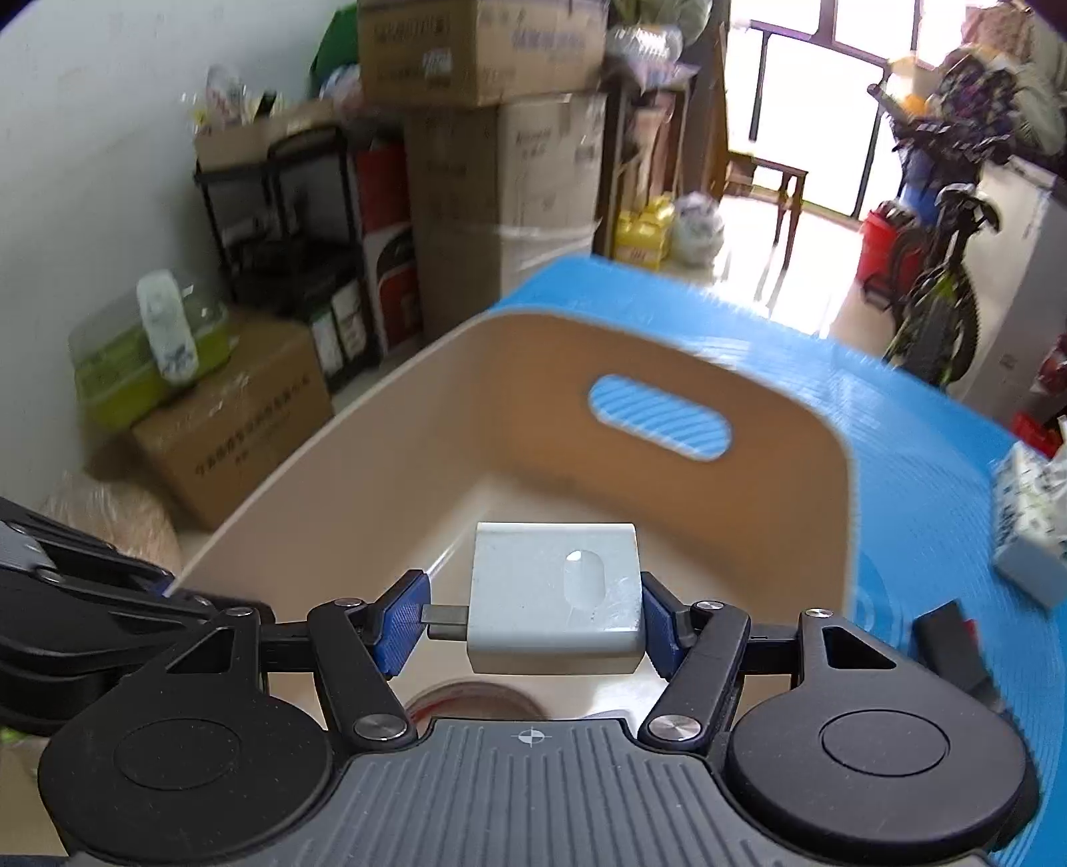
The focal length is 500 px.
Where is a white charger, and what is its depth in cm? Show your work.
Pixel: (557, 597)
Edge pixels: (534, 523), (534, 675)
Size in the image = 675 - 523 = 152 px
Actual size ~ 4.0 cm
Distance = focal length * actual size / size in the image = 500 * 4.0 / 152 = 13.2 cm
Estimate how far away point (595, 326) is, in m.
0.25
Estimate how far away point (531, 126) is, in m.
0.77
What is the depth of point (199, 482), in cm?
74.8
